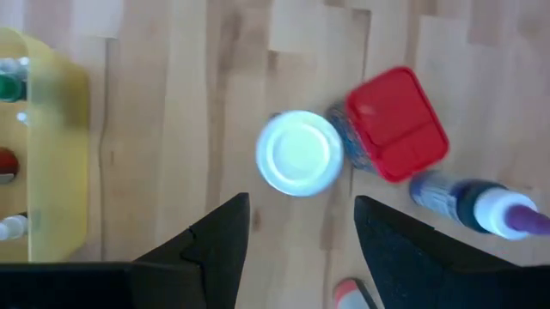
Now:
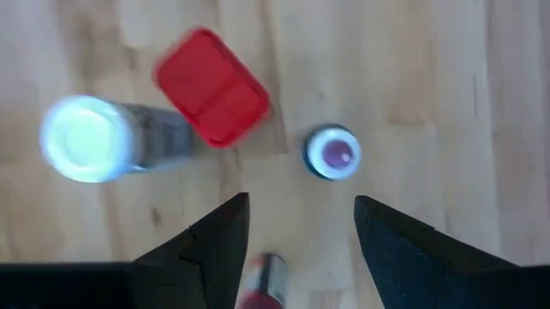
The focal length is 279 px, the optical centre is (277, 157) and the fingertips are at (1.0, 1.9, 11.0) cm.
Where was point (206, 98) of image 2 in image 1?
[394, 133]
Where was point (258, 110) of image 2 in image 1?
[437, 156]
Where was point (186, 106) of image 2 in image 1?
[372, 136]
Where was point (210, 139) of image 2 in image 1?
[386, 172]
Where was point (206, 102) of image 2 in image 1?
[394, 138]
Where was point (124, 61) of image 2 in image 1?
[263, 64]
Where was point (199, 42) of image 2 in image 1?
[399, 78]
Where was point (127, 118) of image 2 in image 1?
[341, 141]
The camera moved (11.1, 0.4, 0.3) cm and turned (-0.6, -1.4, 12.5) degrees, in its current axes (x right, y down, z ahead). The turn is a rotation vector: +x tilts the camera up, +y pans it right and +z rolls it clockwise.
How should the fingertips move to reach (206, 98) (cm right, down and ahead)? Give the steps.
In image 1: (394, 133)
Lens distortion: small
With the camera's turn undone = (394, 133) rotated by (0.6, 1.4, -12.5) degrees = (394, 104)
Disparity in x = 394 - 206 = 188 px
Pixels from centre = 394 - 277 = 117 px
Depth = (focal length * move right - pixels from centre * move ahead) / disparity = (279 * 11.1 - 117 * 0.3) / 188 = (3096.9 - 35.1) / 188 = 3061.8 / 188 = 16.3 cm
Right of the camera = (x - centre x) * depth / focal length = (206 - 277) * 16.3 / 279 = -4.1 cm
Down from the camera = (y - centre y) * depth / focal length = (98 - 157) * 16.3 / 279 = -3.4 cm
Offset = (right, down, depth) - fingertips = (-4.1, -3.4, 16.3) - (1.0, 1.9, 11.0) = (-5.1, -5.3, 5.3) cm
Would closing now pinch that exact spot? no
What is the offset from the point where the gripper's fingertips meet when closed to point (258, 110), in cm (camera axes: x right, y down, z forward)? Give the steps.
In image 1: (437, 156)
Lens distortion: small
With the camera's turn undone = (437, 156) rotated by (0.6, 1.4, -12.5) degrees = (442, 117)
Disparity in x = 442 - 258 = 184 px
Pixels from centre = 442 - 277 = 165 px
Depth = (focal length * move right - pixels from centre * move ahead) / disparity = (279 * 11.1 - 165 * 0.3) / 184 = (3096.9 - 49.5) / 184 = 3047.4 / 184 = 16.6 cm
Right of the camera = (x - centre x) * depth / focal length = (258 - 277) * 16.6 / 279 = -1.1 cm
Down from the camera = (y - centre y) * depth / focal length = (110 - 157) * 16.6 / 279 = -2.8 cm
Offset = (right, down, depth) - fingertips = (-1.1, -2.8, 16.6) - (1.0, 1.9, 11.0) = (-2.1, -4.7, 5.6) cm
Would closing now pinch that exact spot? no
